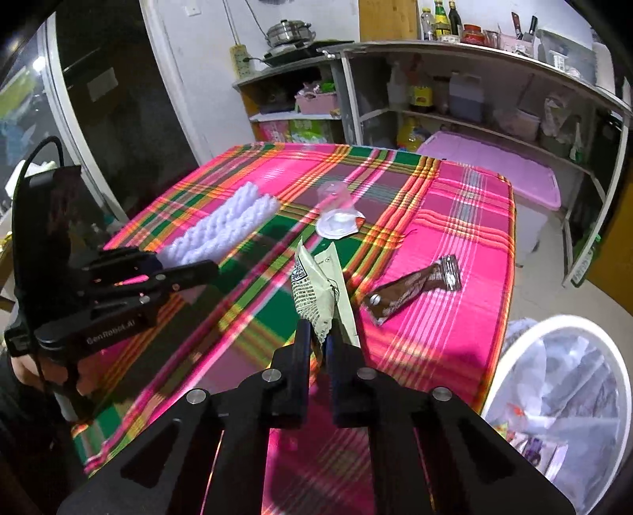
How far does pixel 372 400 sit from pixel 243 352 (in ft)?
0.389

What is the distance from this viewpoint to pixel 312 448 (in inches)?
4.34

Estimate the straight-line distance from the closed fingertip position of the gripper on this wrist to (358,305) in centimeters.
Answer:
5.1

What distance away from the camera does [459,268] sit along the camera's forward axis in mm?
169

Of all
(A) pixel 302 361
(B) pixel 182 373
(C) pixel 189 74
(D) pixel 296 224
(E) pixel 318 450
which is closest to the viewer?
(A) pixel 302 361

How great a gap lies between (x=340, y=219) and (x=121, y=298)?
20.1 cm

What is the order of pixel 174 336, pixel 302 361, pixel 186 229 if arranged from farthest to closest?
pixel 186 229 > pixel 174 336 > pixel 302 361

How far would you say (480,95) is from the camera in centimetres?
61.4

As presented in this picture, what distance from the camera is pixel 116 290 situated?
0.369ft

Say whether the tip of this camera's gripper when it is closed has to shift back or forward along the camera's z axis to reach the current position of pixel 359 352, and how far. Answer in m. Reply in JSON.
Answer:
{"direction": "back", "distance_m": 0.035}

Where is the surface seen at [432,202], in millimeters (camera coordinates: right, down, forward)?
(124, -67, 229)

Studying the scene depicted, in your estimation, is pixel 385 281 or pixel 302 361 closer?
pixel 302 361

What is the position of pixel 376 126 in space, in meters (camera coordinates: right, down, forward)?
(0.286, -0.657, 0.984)

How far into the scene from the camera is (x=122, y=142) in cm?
143.9

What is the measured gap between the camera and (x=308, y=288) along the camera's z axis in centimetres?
14.1

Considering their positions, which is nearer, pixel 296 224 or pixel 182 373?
pixel 182 373

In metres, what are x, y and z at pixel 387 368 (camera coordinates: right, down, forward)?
(0.044, 0.062, 0.135)

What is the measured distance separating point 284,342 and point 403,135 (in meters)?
1.237

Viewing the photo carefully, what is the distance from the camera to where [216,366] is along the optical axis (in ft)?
0.519

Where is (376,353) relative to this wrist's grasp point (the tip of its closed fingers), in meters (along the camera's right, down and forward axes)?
(0.037, 0.018, 0.014)

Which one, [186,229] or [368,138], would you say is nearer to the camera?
[186,229]

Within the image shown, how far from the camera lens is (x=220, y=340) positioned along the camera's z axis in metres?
0.173

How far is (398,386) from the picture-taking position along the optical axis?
72 millimetres

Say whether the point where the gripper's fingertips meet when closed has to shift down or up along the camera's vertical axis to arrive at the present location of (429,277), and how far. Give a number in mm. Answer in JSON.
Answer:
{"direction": "up", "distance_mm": 28}

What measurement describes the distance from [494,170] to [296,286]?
78.5cm

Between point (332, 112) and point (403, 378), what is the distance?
3.315 feet

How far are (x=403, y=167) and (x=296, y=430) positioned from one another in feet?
1.023
